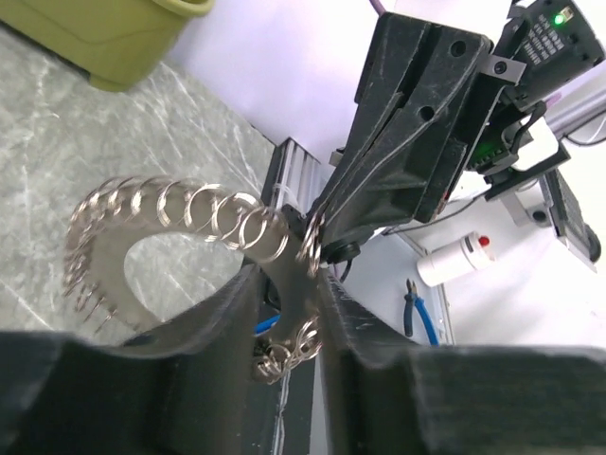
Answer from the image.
Input: Could you estimate how far the spot at column 472, row 119 is from the camera?
1. 435 millimetres
2. 93 millimetres
3. 43 millimetres
4. 201 millimetres
Output: 4
Input: Compute the depth of the spot at column 216, row 347 in camera coordinates.
1. 557 millimetres
2. 147 millimetres
3. 75 millimetres
4. 286 millimetres
Output: 3
Input: Between the spot at column 511, row 18 and the spot at column 421, row 125, which is further from where the shot was taken?
1. the spot at column 421, row 125
2. the spot at column 511, row 18
Output: 2
Input: How far off is the spot at column 558, row 172 from whoever took this picture?
1. 603 millimetres
2. 886 millimetres
Output: 1
Input: What's the distance from my viewpoint to the spot at column 412, row 266?
1. 476 millimetres
2. 907 millimetres
3. 131 millimetres
4. 250 millimetres
Output: 2
Input: In the actual world, the spot at column 472, row 119 is how far from the spot at column 216, row 347?
1. 124 millimetres
2. 187 millimetres
Output: 2
Input: Depth reading at the spot at column 507, row 414?
1. 65 millimetres
2. 30 millimetres
Output: 2
